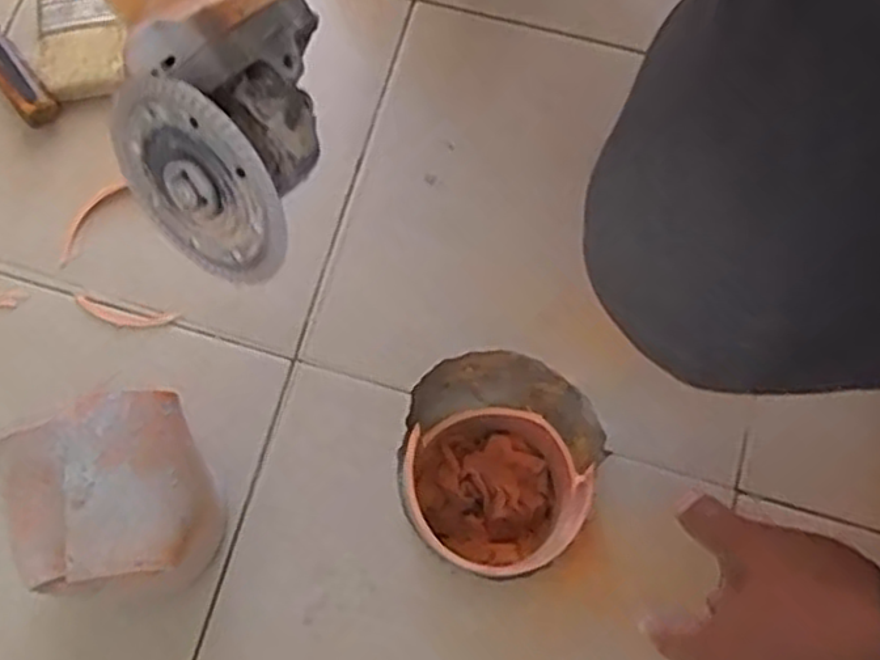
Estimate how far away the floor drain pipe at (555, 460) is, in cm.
58.5
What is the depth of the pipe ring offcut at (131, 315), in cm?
59.8
